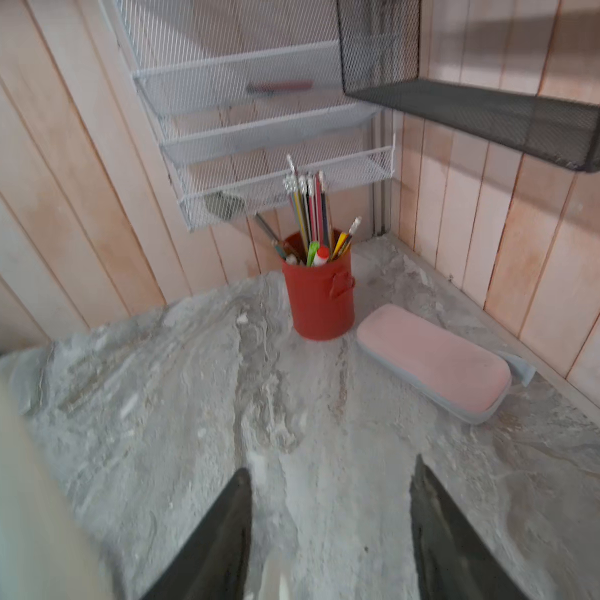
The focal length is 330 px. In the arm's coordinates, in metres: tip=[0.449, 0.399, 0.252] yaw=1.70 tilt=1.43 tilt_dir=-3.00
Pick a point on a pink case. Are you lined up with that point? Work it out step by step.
Pink case: pixel (435, 363)
Where the gripper would land if it went straight down: below the image
Error right in the image ~ 0.090 m
Error up in the image ~ 0.216 m
Image right, in the arm's axes = (cos(yaw), sin(yaw)) = (cos(1.70), sin(1.70)) = (-0.129, 0.992)
Image up, in the arm's axes = (-sin(yaw), cos(yaw)) = (-0.992, -0.129)
Move = error right * image right + error up * image up = 0.090 * (-0.129, 0.992) + 0.216 * (-0.992, -0.129) = (-0.226, 0.061) m
New position = tip + move = (0.449, 0.399) + (-0.226, 0.061) = (0.223, 0.460) m
Length of the move = sqrt((-0.226)**2 + 0.061**2) = 0.234 m
Lined up (within 0.02 m)? 0.234 >= 0.02, so no
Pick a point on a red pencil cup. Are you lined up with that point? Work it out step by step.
Red pencil cup: pixel (319, 296)
Where the gripper would land if it went straight down: below the image
Error right in the image ~ -0.039 m
Error up in the image ~ 0.298 m
Image right, in the arm's axes = (cos(yaw), sin(yaw)) = (cos(1.70), sin(1.70)) = (-0.129, 0.992)
Image up, in the arm's axes = (-sin(yaw), cos(yaw)) = (-0.992, -0.129)
Move = error right * image right + error up * image up = -0.039 * (-0.129, 0.992) + 0.298 * (-0.992, -0.129) = (-0.291, -0.077) m
New position = tip + move = (0.449, 0.399) + (-0.291, -0.077) = (0.158, 0.322) m
Length of the move = sqrt((-0.291)**2 + (-0.077)**2) = 0.301 m
Lined up (within 0.02 m)? 0.301 >= 0.02, so no
